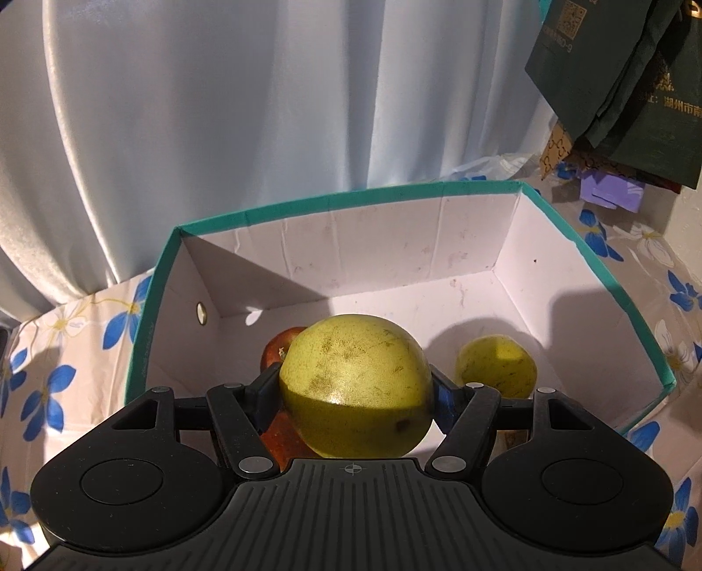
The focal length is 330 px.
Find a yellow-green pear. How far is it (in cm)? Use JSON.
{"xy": [356, 381], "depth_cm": 10.2}
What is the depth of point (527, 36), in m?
0.30
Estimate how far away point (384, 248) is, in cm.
27.2
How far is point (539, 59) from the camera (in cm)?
27.5
